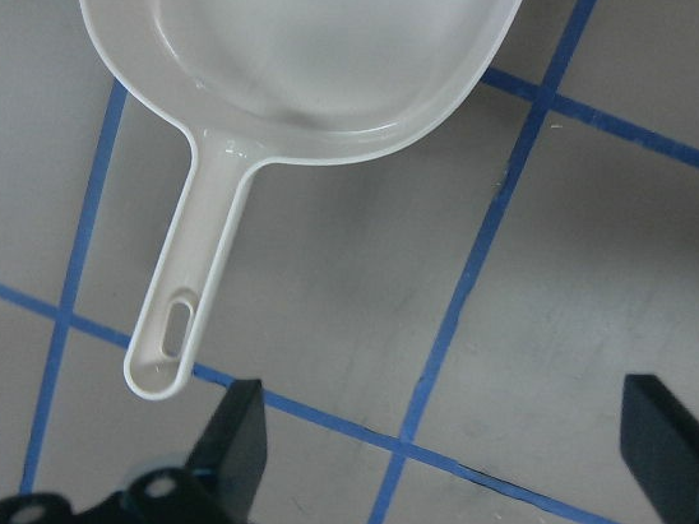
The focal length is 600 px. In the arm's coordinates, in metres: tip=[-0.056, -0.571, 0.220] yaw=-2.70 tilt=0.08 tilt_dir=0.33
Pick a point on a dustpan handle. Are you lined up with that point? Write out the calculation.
Dustpan handle: at (154, 347)
Where the gripper would land: (454, 235)
Offset right in the image: about -0.149 m
Offset up in the image: about -0.042 m
Image right, in the arm's axes = (cos(yaw), sin(yaw)) = (cos(-2.70), sin(-2.70)) = (-0.904, -0.427)
Image up, in the arm's axes = (-sin(yaw), cos(yaw)) = (0.427, -0.904)
Move = offset right * image right + offset up * image up = -0.149 * (-0.904, -0.427) + (-0.042) * (0.427, -0.904) = (0.117, 0.102) m
Goal = tip + move = (-0.056, -0.571) + (0.117, 0.102) = (0.061, -0.469) m
Distance to move = sqrt(0.117^2 + 0.102^2) = 0.155 m
Lined up (within 0.02 m)? 0.155 >= 0.02, so no
